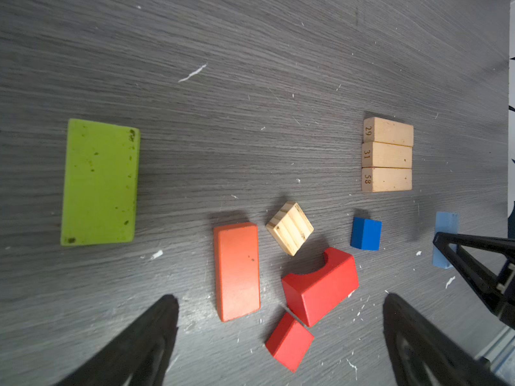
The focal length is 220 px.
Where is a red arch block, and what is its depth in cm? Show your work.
Position in the image: (316, 291)
Endpoints: (290, 308), (352, 255)
Apparent span = sqrt((352 - 290)^2 + (308 - 255)^2) = 82 px
Real span: about 6.8 cm
Depth = focal length * real span / apparent span = 220 * 6.8 / 82 = 18.2 cm
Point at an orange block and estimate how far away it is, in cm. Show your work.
Position in the image: (236, 245)
Endpoints: (215, 273), (259, 271)
Apparent span = sqrt((259 - 215)^2 + (273 - 271)^2) = 44 px
Real span: about 3.1 cm
Depth = focal length * real span / apparent span = 220 * 3.1 / 44 = 15.5 cm
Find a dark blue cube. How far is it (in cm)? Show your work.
Position in the image: (367, 228)
Endpoints: (352, 232), (380, 236)
Apparent span = sqrt((380 - 352)^2 + (236 - 232)^2) = 28 px
Real span: about 3.0 cm
Depth = focal length * real span / apparent span = 220 * 3.0 / 28 = 23.6 cm
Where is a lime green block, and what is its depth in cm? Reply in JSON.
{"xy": [99, 209], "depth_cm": 11.3}
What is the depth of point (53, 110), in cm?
11.5
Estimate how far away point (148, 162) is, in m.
0.137
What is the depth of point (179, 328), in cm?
14.7
